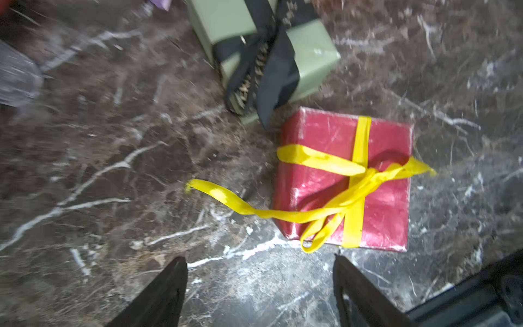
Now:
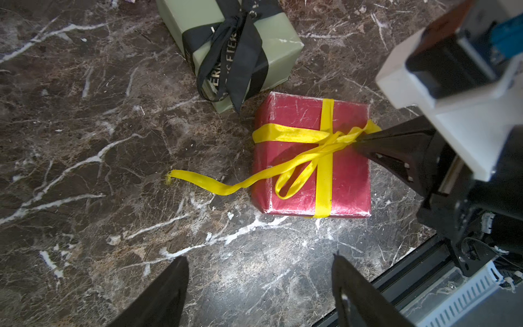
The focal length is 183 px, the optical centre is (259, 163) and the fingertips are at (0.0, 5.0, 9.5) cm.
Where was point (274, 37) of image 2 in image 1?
[307, 47]
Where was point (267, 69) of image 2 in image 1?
[298, 81]
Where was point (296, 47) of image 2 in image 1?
[331, 58]
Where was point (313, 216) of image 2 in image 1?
[340, 246]
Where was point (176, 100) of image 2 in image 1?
[201, 109]
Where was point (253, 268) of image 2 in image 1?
[270, 286]
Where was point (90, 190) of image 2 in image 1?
[118, 194]
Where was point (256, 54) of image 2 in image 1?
[288, 67]
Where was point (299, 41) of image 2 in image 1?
[335, 50]
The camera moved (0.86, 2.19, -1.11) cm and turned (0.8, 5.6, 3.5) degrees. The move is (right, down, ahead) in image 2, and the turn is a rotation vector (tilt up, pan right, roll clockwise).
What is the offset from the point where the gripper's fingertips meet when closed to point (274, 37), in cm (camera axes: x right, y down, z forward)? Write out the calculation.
Same point in image 1: (307, 47)
Lens distortion: small, but non-square pixels can throw off triangulation
Depth by eye: about 22.0 cm
Right of the camera: about 1.8 cm
Down from the camera: about -14.2 cm
Offset = (right, down, depth) - fingertips = (1.8, -14.2, 22.0) - (0.0, 5.0, 9.5) = (1.8, -19.2, 12.5) cm
If I closed now, would that point be between the fingertips? no
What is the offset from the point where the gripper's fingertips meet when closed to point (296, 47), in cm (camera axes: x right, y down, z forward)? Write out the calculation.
Same point in image 1: (331, 58)
Lens distortion: small, but non-square pixels can throw off triangulation
Depth by eye: about 22.6 cm
Right of the camera: about 4.6 cm
Down from the camera: about -13.4 cm
Offset = (right, down, depth) - fingertips = (4.6, -13.4, 22.6) - (0.0, 5.0, 9.5) = (4.6, -18.4, 13.1) cm
If I closed now, would that point be between the fingertips? no
